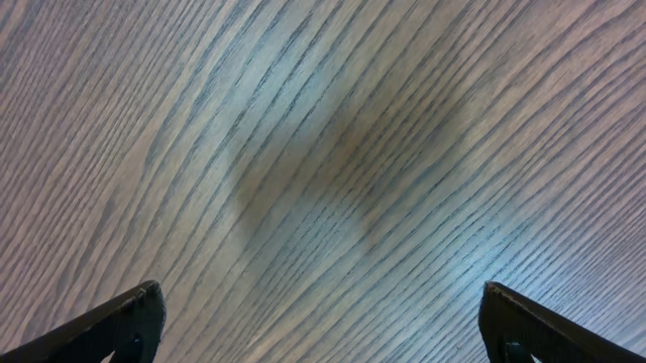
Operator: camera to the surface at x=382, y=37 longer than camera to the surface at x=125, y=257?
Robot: No.
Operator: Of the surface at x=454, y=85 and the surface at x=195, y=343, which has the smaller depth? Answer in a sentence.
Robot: The closer one is the surface at x=454, y=85.
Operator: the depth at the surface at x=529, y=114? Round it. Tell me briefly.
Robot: Close to 17 centimetres.
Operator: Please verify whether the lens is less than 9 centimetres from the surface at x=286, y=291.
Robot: No.
